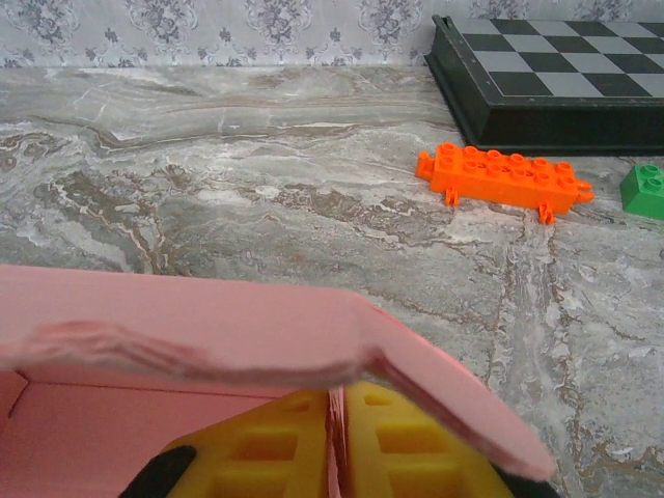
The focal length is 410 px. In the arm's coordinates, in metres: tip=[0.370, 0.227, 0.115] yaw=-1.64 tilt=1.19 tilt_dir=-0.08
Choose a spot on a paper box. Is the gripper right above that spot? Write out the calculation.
Paper box: at (209, 332)
Where the gripper would land: (337, 402)
Error right in the image ≈ -0.016 m
Error up in the image ≈ -0.010 m (measured parallel to the ground, though from here the point appears above the landing spot)
Image right, in the arm's axes = (cos(yaw), sin(yaw)) = (cos(-1.64), sin(-1.64)) = (-0.069, -0.998)
Image up, in the arm's axes = (-sin(yaw), cos(yaw)) = (0.998, -0.069)
Move = error right * image right + error up * image up = -0.016 * (-0.069, -0.998) + (-0.010) * (0.998, -0.069) = (-0.009, 0.017) m
Target = tip + move = (0.370, 0.227) + (-0.009, 0.017) = (0.361, 0.244) m
Distance to move = sqrt((-0.009)^2 + 0.017^2) = 0.019 m
Lined up (within 0.02 m)? 0.019 < 0.02, so yes
